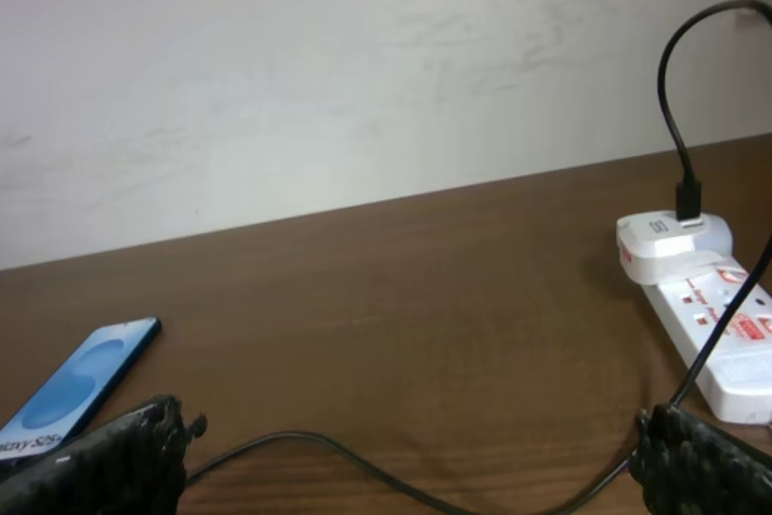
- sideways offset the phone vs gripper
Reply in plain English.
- It comes to 29.1 centimetres to the left.
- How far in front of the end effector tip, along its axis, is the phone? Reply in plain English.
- 22.4 centimetres more.
